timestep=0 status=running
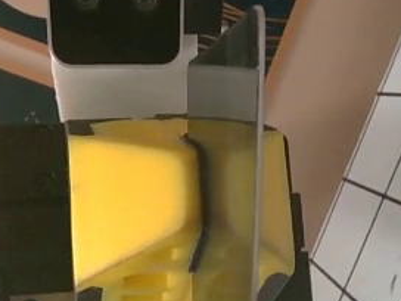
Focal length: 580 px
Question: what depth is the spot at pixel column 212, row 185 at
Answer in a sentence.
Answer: The camera's distance to the spot at pixel column 212, row 185 comes out to 100 mm.

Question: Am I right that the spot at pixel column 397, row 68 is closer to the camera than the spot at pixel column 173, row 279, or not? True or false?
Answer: false

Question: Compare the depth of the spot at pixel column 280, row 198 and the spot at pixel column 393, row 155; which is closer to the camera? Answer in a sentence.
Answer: Of the spot at pixel column 280, row 198 and the spot at pixel column 393, row 155, the camera is closer to the spot at pixel column 280, row 198.

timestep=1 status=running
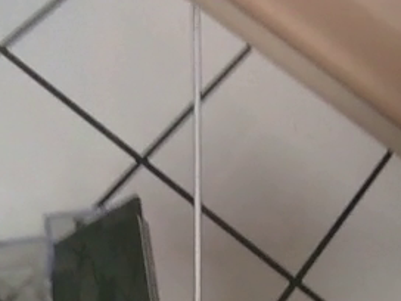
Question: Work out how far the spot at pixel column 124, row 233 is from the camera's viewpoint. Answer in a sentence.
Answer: The depth of the spot at pixel column 124, row 233 is 173 mm.

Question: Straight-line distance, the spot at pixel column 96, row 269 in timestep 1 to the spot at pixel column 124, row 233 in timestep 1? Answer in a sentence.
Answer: In the real scene, the spot at pixel column 96, row 269 in timestep 1 and the spot at pixel column 124, row 233 in timestep 1 are separated by 15 mm, point to point.

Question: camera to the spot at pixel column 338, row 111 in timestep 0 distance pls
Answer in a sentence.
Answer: The camera depth at the spot at pixel column 338, row 111 in timestep 0 is 709 mm.

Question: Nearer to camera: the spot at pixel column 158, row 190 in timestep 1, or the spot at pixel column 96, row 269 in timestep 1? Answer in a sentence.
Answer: Of the spot at pixel column 158, row 190 in timestep 1 and the spot at pixel column 96, row 269 in timestep 1, the camera is closer to the spot at pixel column 96, row 269 in timestep 1.

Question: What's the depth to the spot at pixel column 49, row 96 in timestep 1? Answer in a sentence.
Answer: The range from the camera to the spot at pixel column 49, row 96 in timestep 1 is 311 mm.

